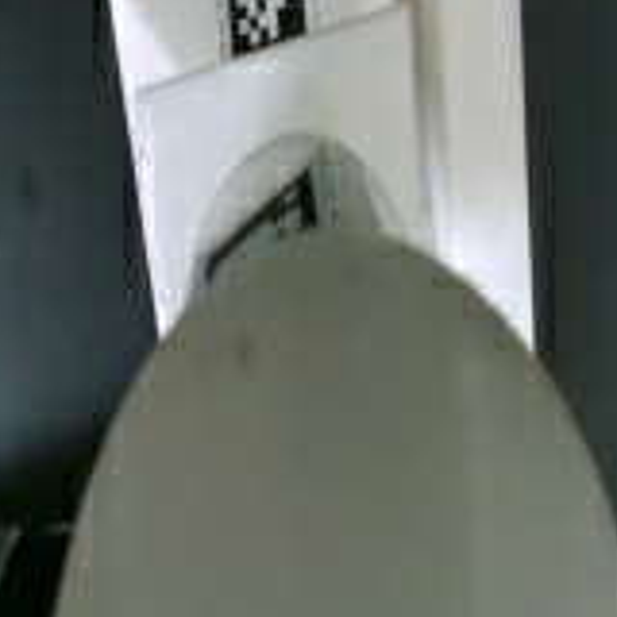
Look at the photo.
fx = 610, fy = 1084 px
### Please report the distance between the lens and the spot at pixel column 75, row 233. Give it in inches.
7.3 in

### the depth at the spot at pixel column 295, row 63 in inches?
4.8 in

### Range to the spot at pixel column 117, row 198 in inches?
7.2 in

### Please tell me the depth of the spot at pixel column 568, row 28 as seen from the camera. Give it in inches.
7.3 in

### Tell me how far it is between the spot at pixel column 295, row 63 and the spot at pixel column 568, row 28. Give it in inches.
4.2 in

